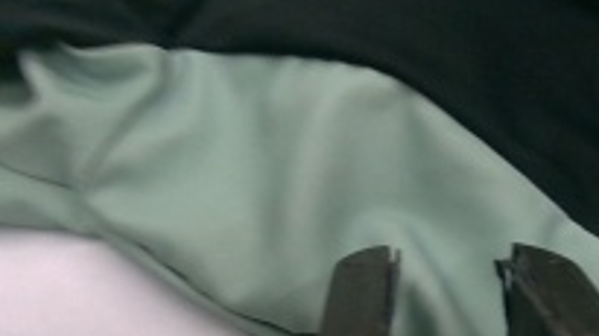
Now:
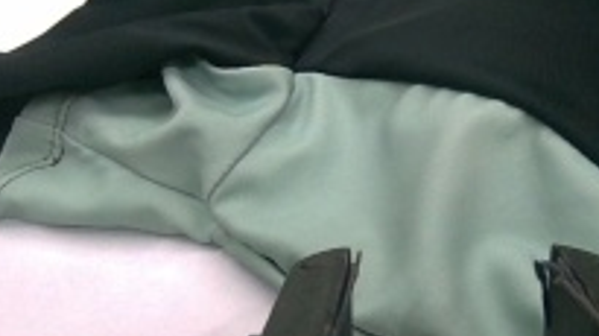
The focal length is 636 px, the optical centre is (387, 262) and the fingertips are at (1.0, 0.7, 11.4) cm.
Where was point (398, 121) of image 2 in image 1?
[274, 96]
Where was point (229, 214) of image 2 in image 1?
[103, 204]
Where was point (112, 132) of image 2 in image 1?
out of view
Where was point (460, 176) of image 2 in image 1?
[334, 150]
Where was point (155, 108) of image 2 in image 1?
[18, 96]
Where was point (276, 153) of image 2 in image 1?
[149, 137]
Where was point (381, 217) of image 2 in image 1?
[258, 198]
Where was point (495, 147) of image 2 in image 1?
[369, 118]
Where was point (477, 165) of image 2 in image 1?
[352, 137]
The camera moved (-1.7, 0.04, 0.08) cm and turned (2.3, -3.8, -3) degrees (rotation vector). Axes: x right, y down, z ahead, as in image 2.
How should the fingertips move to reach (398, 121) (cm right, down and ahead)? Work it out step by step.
Same point in image 1: (274, 96)
Lens distortion: small
Corrected for the turn = (274, 96) rotated by (-2.3, 3.8, 3) degrees = (326, 120)
Parallax in x = 326 − 398 = -72 px
Pixels from centre = 326 − 387 = -61 px
Depth = (focal length × move right − pixels from centre × move ahead) ÷ parallax = (636 × (-1.7) − (-61) × 0.08) ÷ (-72) = (-1081.2 − (-4.88)) ÷ (-72) = -1076.32 ÷ (-72) = 14.9 cm
Right of the camera = (x − centre x) × depth ÷ focal length = (398 − 387) × 14.9 ÷ 636 = 0.3 cm
Down from the camera = (y − centre y) × depth ÷ focal length = (121 − 262) × 14.9 ÷ 636 = -3.3 cm
Offset = (right, down, depth) − fingertips = (0.3, -3.3, 14.9) − (1.0, 0.7, 11.4) = (-0.7, -4.0, 3.5) cm
Between the fingers? no
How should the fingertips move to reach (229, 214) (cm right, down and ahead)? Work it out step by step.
Same point in image 1: (103, 204)
Lens distortion: small
Corrected for the turn = (103, 204) rotated by (-2.3, 3.8, 3) degrees = (156, 218)
Parallax in x = 156 − 229 = -73 px
Pixels from centre = 156 − 387 = -231 px
Depth = (focal length × move right − pixels from centre × move ahead) ÷ parallax = (636 × (-1.7) − (-231) × 0.08) ÷ (-73) = (-1081.2 − (-18.48)) ÷ (-73) = -1062.72 ÷ (-73) = 14.6 cm
Right of the camera = (x − centre x) × depth ÷ focal length = (229 − 387) × 14.6 ÷ 636 = -3.6 cm
Down from the camera = (y − centre y) × depth ÷ focal length = (214 − 262) × 14.6 ÷ 636 = -1.1 cm
Offset = (right, down, depth) − fingertips = (-3.6, -1.1, 14.6) − (1.0, 0.7, 11.4) = (-4.6, -1.8, 3.2) cm
Between the fingers? no
